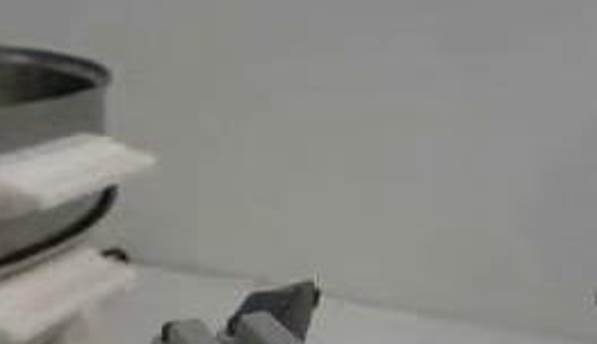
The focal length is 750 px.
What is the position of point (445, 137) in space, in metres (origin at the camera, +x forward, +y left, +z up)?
(0.613, -0.123, 0.028)

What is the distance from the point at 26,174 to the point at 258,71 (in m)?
0.339

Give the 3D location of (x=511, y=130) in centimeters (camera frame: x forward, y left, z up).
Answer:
(59.0, -17.4, 3.3)

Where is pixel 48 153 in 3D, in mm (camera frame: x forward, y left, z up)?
(370, 113, 9)

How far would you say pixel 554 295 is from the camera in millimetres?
612

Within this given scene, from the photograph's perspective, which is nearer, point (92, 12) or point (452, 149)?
point (452, 149)

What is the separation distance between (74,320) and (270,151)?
271 millimetres

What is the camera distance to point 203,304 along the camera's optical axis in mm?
679

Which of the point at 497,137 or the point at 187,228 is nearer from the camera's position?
the point at 497,137

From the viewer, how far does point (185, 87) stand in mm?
696

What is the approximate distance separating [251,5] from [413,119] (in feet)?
0.563

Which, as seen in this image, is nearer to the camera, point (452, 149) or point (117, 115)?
point (452, 149)

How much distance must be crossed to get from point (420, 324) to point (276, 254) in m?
0.149

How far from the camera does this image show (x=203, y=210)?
0.721 metres

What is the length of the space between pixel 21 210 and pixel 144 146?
0.391 metres

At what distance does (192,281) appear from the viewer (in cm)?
72.0

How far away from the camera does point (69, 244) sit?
40.7cm

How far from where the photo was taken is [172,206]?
0.733 metres

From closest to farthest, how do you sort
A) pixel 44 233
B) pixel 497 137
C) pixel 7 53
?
1. pixel 44 233
2. pixel 7 53
3. pixel 497 137

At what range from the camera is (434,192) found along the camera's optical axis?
2.064 feet

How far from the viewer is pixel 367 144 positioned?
64.1 centimetres

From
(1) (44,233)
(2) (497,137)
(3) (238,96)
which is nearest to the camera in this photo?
(1) (44,233)

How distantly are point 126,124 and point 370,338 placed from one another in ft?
0.998
